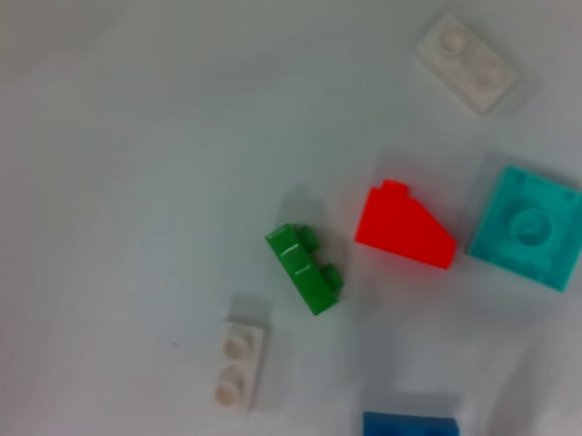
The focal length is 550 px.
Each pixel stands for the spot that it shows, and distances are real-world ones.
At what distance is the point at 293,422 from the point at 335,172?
9.2cm

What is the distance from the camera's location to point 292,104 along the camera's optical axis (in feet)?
0.659

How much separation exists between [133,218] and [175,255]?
2.2cm

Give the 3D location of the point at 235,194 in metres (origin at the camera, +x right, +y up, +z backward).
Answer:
(-0.023, 0.009, -0.203)

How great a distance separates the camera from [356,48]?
0.650 ft

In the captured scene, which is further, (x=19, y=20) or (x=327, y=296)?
(x=19, y=20)

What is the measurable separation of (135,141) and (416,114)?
0.104m

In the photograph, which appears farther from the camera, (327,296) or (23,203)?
(23,203)

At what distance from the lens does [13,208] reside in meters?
0.213

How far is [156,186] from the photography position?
0.207m

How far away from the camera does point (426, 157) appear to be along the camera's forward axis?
195mm

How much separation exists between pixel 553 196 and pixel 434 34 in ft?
0.223

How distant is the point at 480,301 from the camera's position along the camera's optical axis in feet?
0.632

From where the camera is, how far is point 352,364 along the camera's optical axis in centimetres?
19.8

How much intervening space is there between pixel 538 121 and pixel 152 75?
139mm

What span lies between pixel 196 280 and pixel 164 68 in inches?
3.15

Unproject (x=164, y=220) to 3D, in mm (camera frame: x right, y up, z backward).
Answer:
(-50, 0, -206)

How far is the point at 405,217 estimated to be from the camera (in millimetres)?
185

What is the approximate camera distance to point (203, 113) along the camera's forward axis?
20.5 centimetres

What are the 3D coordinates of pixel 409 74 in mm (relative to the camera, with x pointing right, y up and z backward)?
(40, 51, -196)
